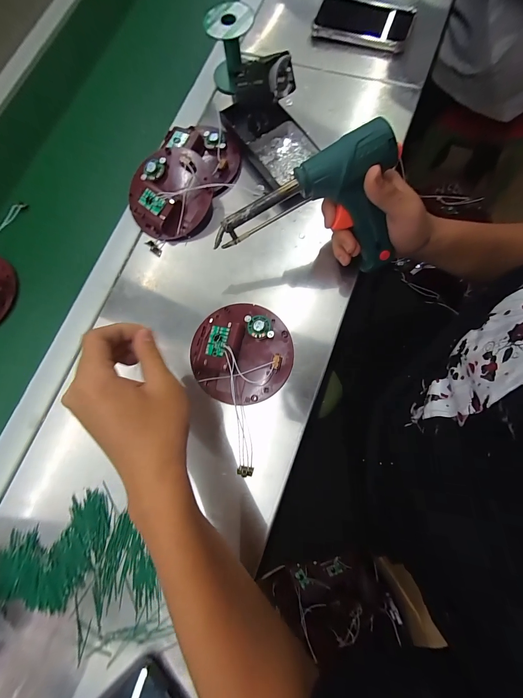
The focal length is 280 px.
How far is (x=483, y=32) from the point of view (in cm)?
56.5

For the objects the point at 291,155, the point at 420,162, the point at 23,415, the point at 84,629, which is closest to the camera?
the point at 84,629

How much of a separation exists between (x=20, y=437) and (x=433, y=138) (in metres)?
1.19

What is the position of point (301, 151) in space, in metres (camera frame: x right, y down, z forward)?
(0.055, -0.271, 0.380)

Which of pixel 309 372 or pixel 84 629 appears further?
pixel 309 372

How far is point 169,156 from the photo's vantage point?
381mm

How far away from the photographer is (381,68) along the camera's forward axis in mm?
421

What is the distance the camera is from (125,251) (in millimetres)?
379

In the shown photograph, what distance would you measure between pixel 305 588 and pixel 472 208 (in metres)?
1.00

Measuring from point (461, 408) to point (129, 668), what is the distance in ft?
1.33

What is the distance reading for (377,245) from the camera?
0.32 meters

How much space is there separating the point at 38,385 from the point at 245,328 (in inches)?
10.56

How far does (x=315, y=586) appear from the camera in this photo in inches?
27.48

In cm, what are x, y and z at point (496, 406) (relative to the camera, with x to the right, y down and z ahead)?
(17.0, 4.2, 20.0)

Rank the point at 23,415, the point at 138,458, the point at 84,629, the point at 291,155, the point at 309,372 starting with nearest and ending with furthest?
the point at 138,458 < the point at 84,629 < the point at 23,415 < the point at 291,155 < the point at 309,372

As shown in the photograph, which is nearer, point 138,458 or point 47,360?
point 138,458

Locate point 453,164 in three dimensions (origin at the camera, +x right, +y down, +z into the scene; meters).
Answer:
(0.816, -0.782, 1.176)

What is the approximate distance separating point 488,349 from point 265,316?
216mm

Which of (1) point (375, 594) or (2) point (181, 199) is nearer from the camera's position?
(2) point (181, 199)

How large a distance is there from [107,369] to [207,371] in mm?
126

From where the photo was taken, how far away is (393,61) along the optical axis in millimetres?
422

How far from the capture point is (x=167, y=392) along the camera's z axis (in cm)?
22.7

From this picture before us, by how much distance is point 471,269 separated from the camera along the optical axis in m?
0.35
